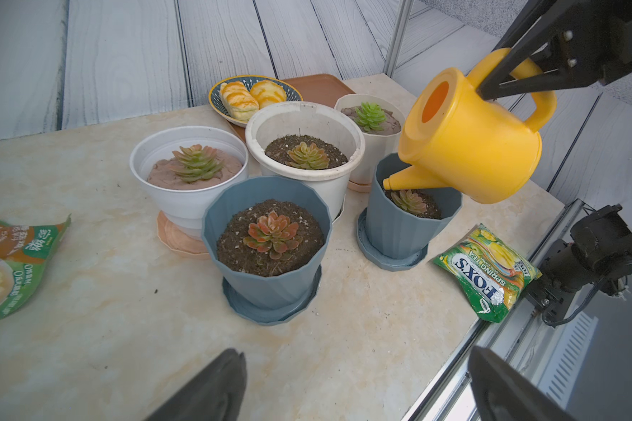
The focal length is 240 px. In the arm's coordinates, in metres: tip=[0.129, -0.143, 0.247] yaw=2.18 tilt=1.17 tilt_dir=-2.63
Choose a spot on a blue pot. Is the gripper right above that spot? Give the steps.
Blue pot: at (403, 233)
Where the gripper would land: (307, 406)
Error right in the image ≈ 0.107 m
Error up in the image ≈ 0.176 m
Image right, in the arm's axes = (cos(yaw), sin(yaw)) = (cos(2.18), sin(2.18)) = (-0.572, 0.820)
Image up, in the arm's axes = (-sin(yaw), cos(yaw)) = (-0.820, -0.572)
Move = error right * image right + error up * image up = 0.107 * (-0.572, 0.820) + 0.176 * (-0.820, -0.572) = (-0.206, -0.013) m
Goal = tip + move = (0.129, -0.143) + (-0.206, -0.013) = (-0.077, -0.156) m
Length of the move = sqrt((-0.206)^2 + (-0.013)^2) = 0.206 m
Lined up (within 0.02 m)? 0.206 >= 0.02, so no
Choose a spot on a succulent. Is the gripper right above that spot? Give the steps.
Succulent: at (409, 201)
Where the gripper would land: (307, 406)
Error right in the image ≈ 0.125 m
Error up in the image ≈ 0.236 m
Image right, in the arm's axes = (cos(yaw), sin(yaw)) = (cos(2.18), sin(2.18)) = (-0.572, 0.820)
Image up, in the arm's axes = (-sin(yaw), cos(yaw)) = (-0.820, -0.572)
Move = error right * image right + error up * image up = 0.125 * (-0.572, 0.820) + 0.236 * (-0.820, -0.572) = (-0.265, -0.032) m
Goal = tip + move = (0.129, -0.143) + (-0.265, -0.032) = (-0.136, -0.175) m
Length of the move = sqrt((-0.265)^2 + (-0.032)^2) = 0.267 m
Lined up (within 0.02 m)? 0.267 >= 0.02, so no
